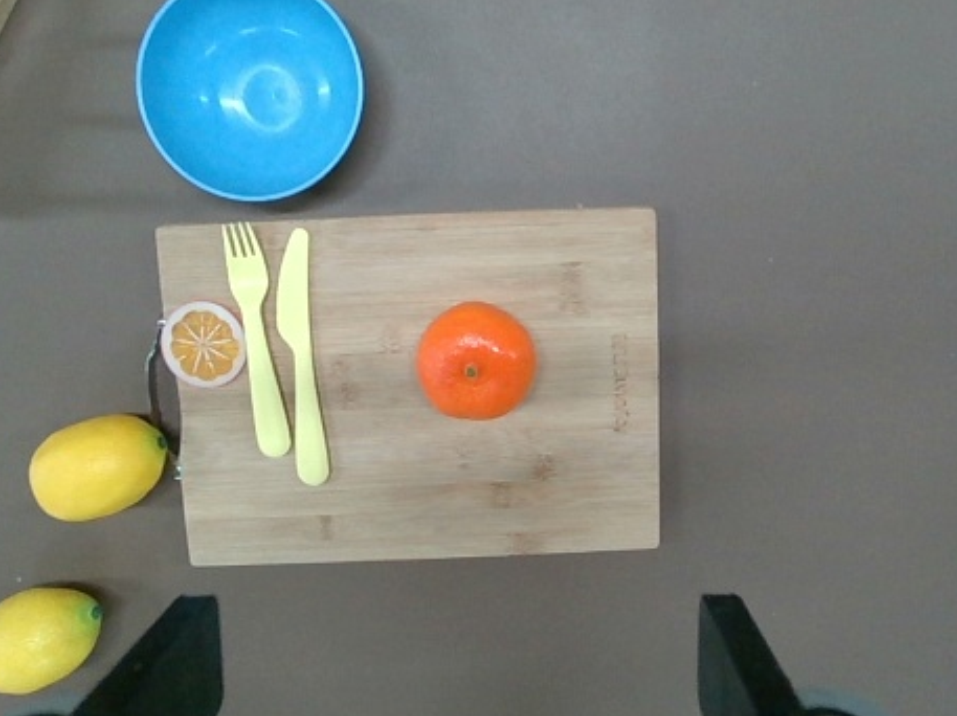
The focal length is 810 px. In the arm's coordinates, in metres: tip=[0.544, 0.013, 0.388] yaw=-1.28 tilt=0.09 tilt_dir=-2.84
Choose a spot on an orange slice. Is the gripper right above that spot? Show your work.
Orange slice: at (202, 340)
Spot straight below the gripper: (497, 306)
Error right in the picture: about -0.196 m
Error up in the picture: about -0.022 m
Picture right, in the arm's axes = (cos(yaw), sin(yaw)) = (cos(-1.28), sin(-1.28)) = (0.287, -0.958)
Picture up, in the arm's axes = (-sin(yaw), cos(yaw)) = (0.958, 0.287)
Move = error right * picture right + error up * picture up = -0.196 * (0.287, -0.958) + (-0.022) * (0.958, 0.287) = (-0.077, 0.181) m
New position = tip + move = (0.544, 0.013) + (-0.077, 0.181) = (0.467, 0.194) m
Distance to move = sqrt((-0.077)^2 + 0.181^2) = 0.197 m
Lined up (within 0.02 m)? 0.197 >= 0.02, so no
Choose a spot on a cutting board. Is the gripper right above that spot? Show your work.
Cutting board: at (555, 476)
Spot straight below the gripper: (497, 306)
Error right in the picture: about 0.038 m
Error up in the picture: about -0.122 m
Picture right, in the arm's axes = (cos(yaw), sin(yaw)) = (cos(-1.28), sin(-1.28)) = (0.287, -0.958)
Picture up, in the arm's axes = (-sin(yaw), cos(yaw)) = (0.958, 0.287)
Move = error right * picture right + error up * picture up = 0.038 * (0.287, -0.958) + (-0.122) * (0.958, 0.287) = (-0.106, -0.071) m
New position = tip + move = (0.544, 0.013) + (-0.106, -0.071) = (0.438, -0.058) m
Distance to move = sqrt((-0.106)^2 + (-0.071)^2) = 0.128 m
Lined up (within 0.02 m)? 0.128 >= 0.02, so no
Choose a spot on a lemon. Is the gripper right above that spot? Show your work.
Lemon: at (95, 465)
Spot straight below the gripper: (497, 306)
Error right in the picture: about -0.257 m
Error up in the picture: about -0.095 m
Picture right, in the arm's axes = (cos(yaw), sin(yaw)) = (cos(-1.28), sin(-1.28)) = (0.287, -0.958)
Picture up, in the arm's axes = (-sin(yaw), cos(yaw)) = (0.958, 0.287)
Move = error right * picture right + error up * picture up = -0.257 * (0.287, -0.958) + (-0.095) * (0.958, 0.287) = (-0.165, 0.219) m
New position = tip + move = (0.544, 0.013) + (-0.165, 0.219) = (0.379, 0.232) m
Distance to move = sqrt((-0.165)^2 + 0.219^2) = 0.274 m
Lined up (within 0.02 m)? 0.274 >= 0.02, so no
